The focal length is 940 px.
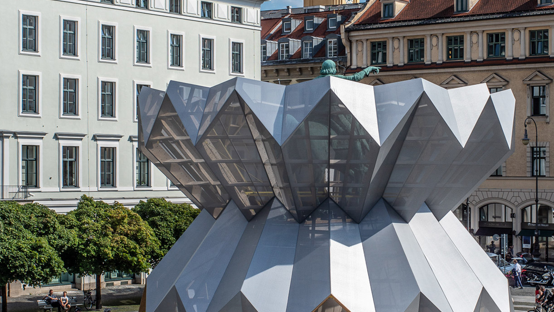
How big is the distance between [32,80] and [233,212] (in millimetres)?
37208

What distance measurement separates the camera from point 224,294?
22846 mm

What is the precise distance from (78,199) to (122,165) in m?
4.20

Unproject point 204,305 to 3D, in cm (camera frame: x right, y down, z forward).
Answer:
(-176, 367, 2312)

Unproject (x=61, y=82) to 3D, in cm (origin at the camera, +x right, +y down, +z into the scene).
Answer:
(-1357, -463, 6071)

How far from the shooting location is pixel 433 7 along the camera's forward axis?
74.4 metres

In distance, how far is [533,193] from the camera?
67900mm

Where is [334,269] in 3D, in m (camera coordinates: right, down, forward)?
(1.38, 2.69, 22.27)

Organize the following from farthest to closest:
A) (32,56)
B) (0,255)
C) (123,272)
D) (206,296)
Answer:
(32,56)
(123,272)
(0,255)
(206,296)

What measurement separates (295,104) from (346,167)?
200cm

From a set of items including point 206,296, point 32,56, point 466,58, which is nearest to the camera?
point 206,296

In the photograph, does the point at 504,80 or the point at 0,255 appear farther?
the point at 504,80

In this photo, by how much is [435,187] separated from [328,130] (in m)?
3.67

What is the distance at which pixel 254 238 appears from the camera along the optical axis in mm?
24040

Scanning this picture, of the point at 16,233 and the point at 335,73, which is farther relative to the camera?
the point at 16,233

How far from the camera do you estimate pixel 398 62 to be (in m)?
74.2

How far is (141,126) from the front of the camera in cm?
2580

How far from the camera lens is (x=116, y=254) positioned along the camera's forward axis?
47.0m

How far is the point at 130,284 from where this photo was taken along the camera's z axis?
62.3m

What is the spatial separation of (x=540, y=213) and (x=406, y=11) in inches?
777

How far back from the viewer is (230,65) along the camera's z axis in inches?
2760

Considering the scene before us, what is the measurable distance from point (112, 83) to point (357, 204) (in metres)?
42.5
